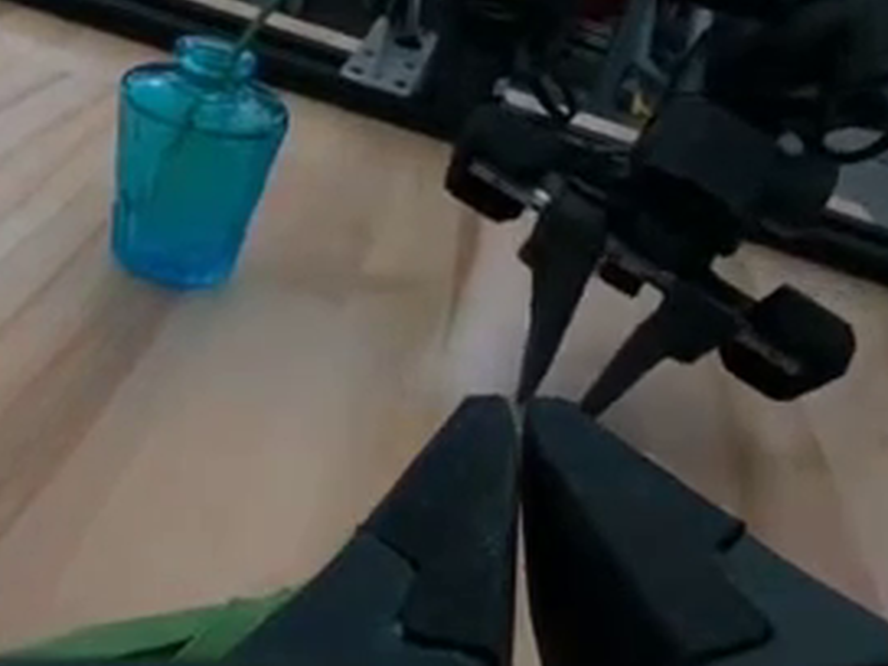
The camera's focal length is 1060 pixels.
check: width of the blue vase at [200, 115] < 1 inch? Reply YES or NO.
NO
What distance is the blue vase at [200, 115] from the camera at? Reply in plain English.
The distance between the lens and the blue vase at [200, 115] is 41.0 centimetres.
